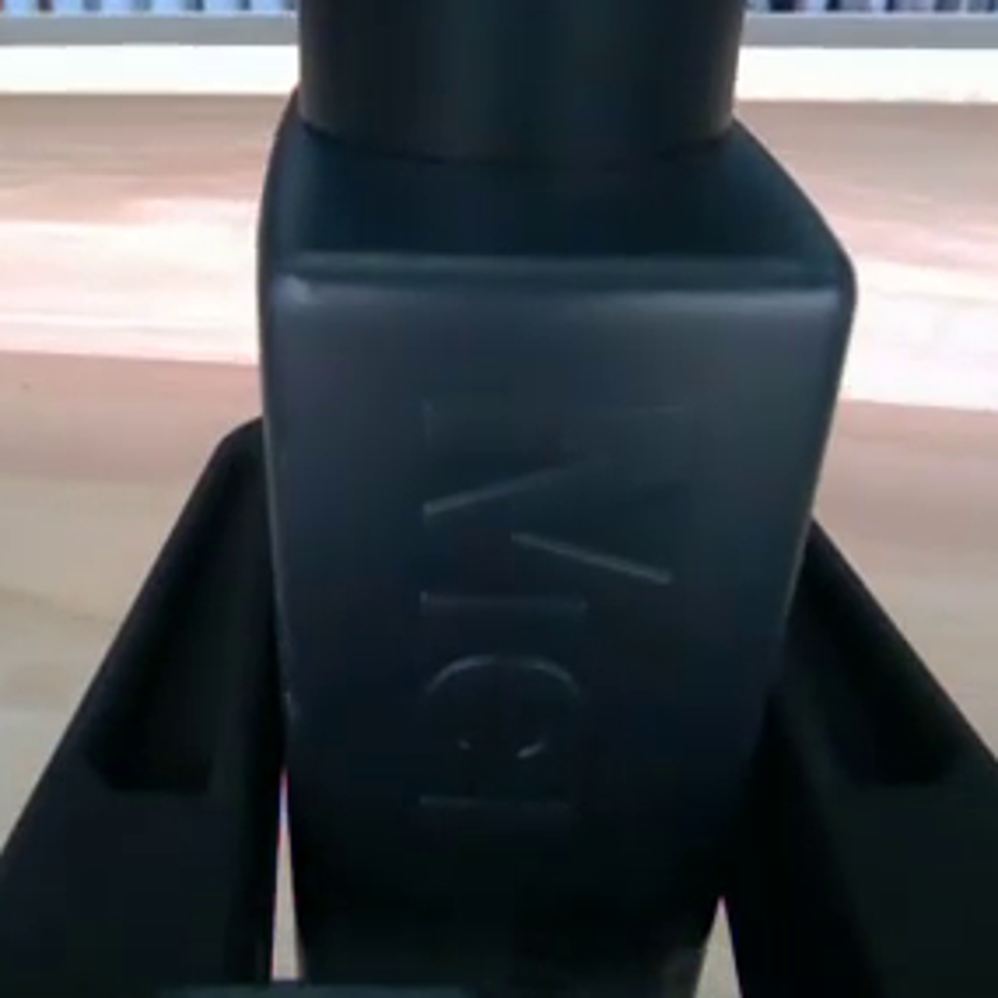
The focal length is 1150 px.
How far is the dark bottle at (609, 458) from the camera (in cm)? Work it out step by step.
Real span: about 3.4 cm
Edge pixels: (271, 458), (821, 458)
Apparent span = 821 - 271 = 550 px
Distance from the camera = focal length * real span / apparent span = 1150 * 3.4 / 550 = 7.1 cm
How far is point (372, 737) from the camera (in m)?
0.081
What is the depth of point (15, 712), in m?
0.348
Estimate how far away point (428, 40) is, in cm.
7.0
